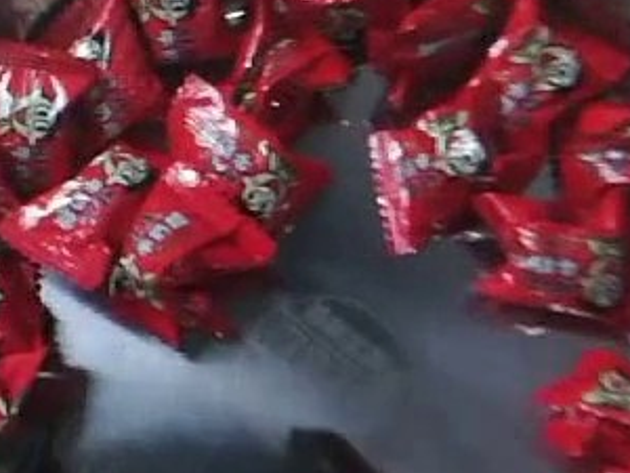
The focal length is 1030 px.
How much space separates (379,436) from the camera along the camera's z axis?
226mm

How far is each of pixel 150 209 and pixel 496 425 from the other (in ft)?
0.286

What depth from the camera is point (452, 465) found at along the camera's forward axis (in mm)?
223

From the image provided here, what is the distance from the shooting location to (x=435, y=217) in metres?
0.234

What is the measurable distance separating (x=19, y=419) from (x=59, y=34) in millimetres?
89

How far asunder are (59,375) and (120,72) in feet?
0.233

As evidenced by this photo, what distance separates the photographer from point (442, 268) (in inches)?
9.37

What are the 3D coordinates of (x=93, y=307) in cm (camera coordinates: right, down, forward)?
(-5.1, 1.7, 23.7)

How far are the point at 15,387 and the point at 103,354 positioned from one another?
0.024 m

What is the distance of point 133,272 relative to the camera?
221 mm

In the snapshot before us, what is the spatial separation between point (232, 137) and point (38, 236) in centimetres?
4.9

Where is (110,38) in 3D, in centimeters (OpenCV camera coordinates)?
(-4.7, -4.6, 23.5)

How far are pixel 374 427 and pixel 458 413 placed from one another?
1.8cm

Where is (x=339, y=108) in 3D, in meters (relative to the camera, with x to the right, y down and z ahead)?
(0.006, -0.031, 0.251)

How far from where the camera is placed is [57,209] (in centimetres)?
22.8

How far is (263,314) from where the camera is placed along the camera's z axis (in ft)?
0.773

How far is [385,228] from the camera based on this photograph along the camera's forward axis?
0.242m

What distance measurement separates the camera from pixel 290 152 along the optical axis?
0.237 metres
